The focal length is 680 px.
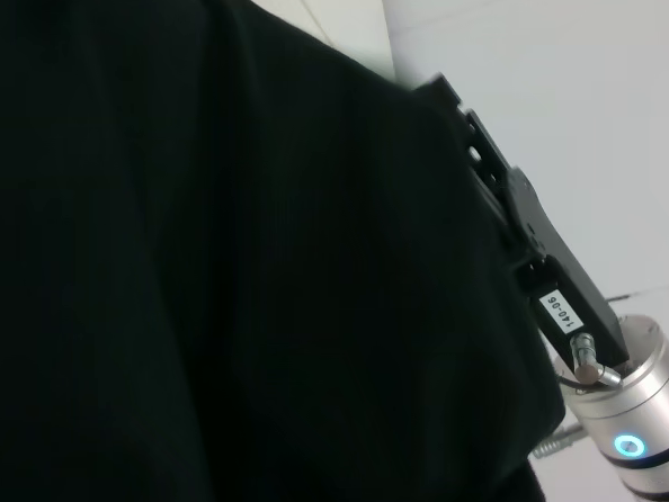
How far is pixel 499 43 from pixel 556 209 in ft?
0.63

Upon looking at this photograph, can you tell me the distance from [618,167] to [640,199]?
0.127 feet

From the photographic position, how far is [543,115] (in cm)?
72.1

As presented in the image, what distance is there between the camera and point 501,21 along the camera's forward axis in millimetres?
747

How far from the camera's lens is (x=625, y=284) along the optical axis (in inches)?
26.66

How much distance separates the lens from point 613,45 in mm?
707

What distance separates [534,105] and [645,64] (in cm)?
11.2

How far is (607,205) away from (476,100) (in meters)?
0.18

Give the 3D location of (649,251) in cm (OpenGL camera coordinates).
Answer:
(30.5, 0.0, -67.4)

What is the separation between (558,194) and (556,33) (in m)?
0.17

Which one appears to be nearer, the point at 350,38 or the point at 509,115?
the point at 350,38

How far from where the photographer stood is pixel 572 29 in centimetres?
72.2

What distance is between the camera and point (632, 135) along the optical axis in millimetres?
691

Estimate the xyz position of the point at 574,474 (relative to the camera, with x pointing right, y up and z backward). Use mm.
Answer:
(231, -216, -670)

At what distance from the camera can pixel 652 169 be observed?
2.237 ft

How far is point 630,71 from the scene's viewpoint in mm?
699

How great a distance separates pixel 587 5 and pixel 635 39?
0.205 ft

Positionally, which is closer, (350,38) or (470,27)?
(350,38)

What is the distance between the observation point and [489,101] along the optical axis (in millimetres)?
741

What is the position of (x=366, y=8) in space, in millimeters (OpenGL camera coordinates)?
(32, 244, -691)
